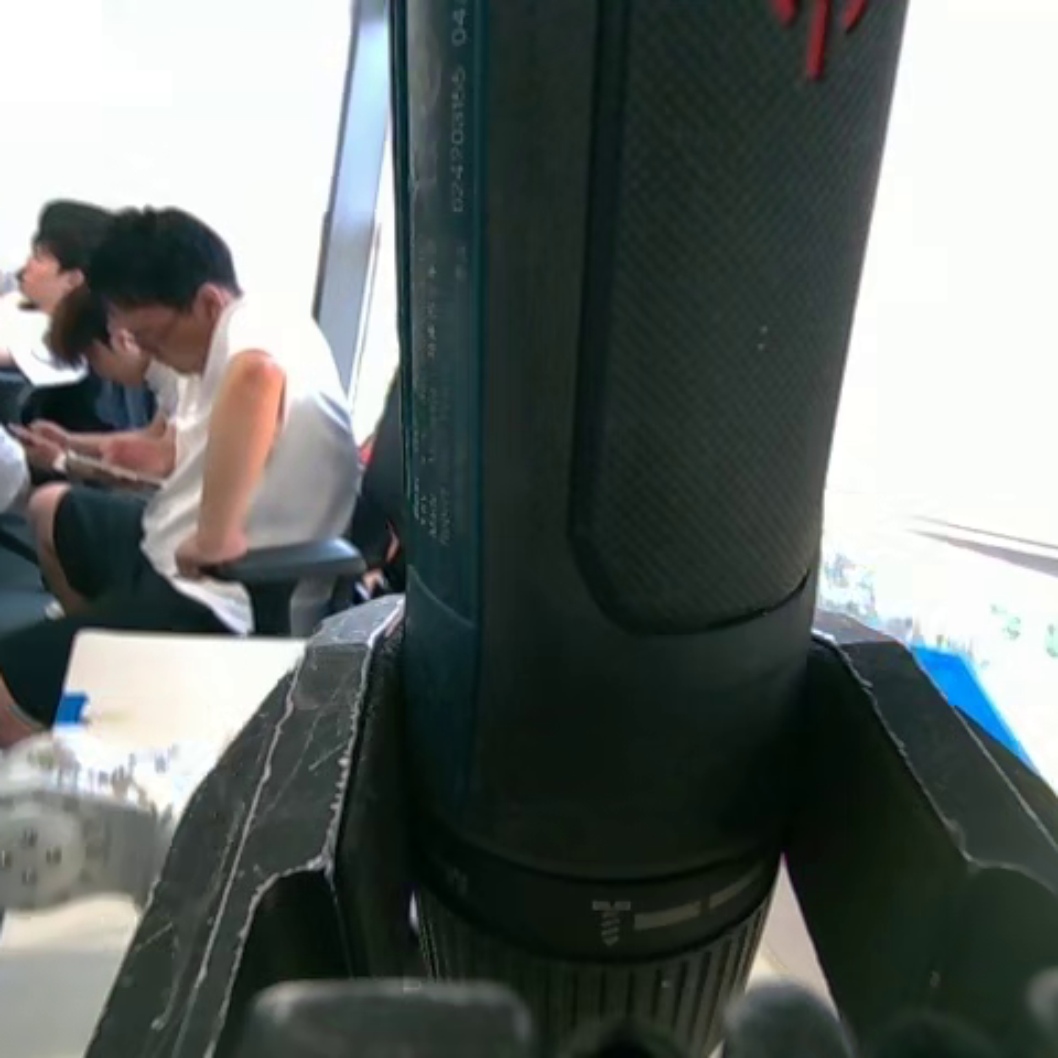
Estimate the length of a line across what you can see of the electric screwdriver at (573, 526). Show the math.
Real size ≈ 3.2 cm
Opposite edges: (406, 526), (818, 526)
Size in the image = 818 − 406 = 412 px
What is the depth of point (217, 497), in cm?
114.6
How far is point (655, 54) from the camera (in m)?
0.050
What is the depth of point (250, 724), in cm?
6.8
